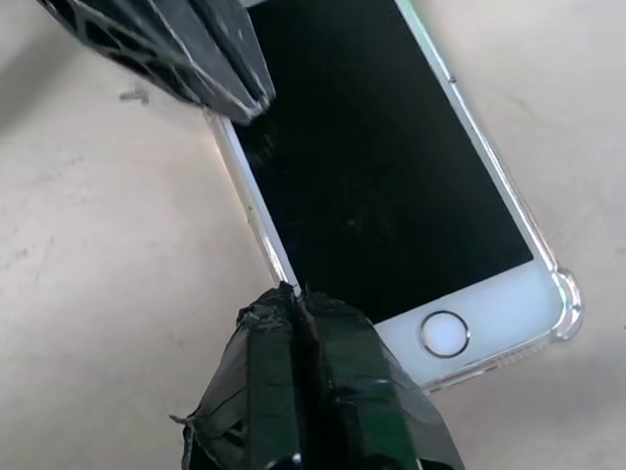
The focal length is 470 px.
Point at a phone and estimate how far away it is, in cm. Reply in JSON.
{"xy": [384, 206], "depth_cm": 10.8}
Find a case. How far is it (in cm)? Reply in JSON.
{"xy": [229, 146], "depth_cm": 11.4}
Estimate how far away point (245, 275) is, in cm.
11.3
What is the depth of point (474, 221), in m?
0.106
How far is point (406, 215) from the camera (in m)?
0.107
